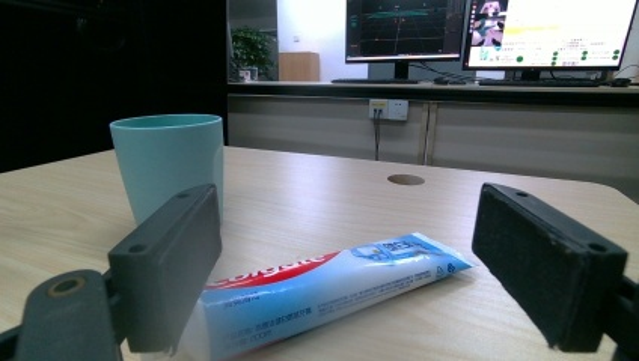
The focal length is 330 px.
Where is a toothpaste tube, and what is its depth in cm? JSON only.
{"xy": [258, 307], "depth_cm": 15.8}
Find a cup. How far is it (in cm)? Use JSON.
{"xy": [168, 145], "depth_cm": 23.7}
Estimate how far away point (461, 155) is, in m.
1.399
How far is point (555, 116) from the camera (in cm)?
123.0
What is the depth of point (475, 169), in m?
1.397
